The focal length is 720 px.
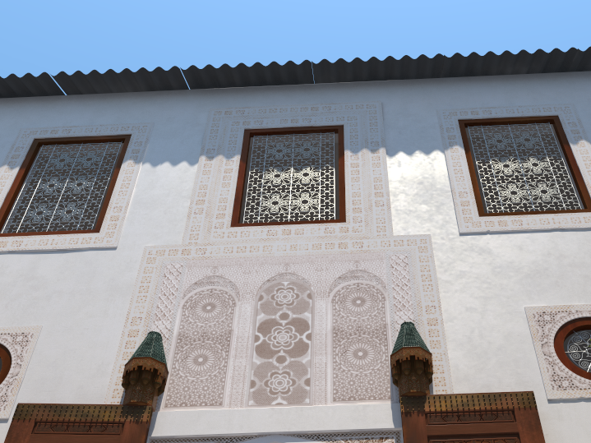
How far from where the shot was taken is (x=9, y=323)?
145 inches

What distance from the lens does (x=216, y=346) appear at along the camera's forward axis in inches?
135

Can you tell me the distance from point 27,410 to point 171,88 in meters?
2.91

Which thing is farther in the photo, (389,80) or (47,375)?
(389,80)

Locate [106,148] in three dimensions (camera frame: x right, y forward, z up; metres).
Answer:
(-1.21, 4.82, 0.46)

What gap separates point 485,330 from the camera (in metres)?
3.34

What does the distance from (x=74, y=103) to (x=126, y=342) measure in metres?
2.35

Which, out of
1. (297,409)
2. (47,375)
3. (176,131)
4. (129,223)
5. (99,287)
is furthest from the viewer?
(176,131)

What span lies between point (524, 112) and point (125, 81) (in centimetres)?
274

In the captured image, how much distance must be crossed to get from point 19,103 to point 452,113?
9.86ft

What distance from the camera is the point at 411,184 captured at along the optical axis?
4.24 m

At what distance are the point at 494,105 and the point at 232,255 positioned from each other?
6.92 feet

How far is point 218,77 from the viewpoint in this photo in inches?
206

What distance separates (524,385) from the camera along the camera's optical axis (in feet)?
10.1

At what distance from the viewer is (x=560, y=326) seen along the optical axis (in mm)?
3312

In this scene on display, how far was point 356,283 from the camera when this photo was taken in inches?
144

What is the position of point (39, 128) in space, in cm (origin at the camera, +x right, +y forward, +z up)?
(-170, 502, 61)

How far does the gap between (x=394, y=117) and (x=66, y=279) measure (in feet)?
7.53

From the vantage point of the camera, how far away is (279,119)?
16.0 feet

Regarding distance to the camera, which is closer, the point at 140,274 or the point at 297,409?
the point at 297,409

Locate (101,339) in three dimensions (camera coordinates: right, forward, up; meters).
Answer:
(-0.94, 3.53, -0.58)

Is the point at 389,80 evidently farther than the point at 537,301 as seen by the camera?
Yes

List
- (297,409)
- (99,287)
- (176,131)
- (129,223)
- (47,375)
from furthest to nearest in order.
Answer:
1. (176,131)
2. (129,223)
3. (99,287)
4. (47,375)
5. (297,409)
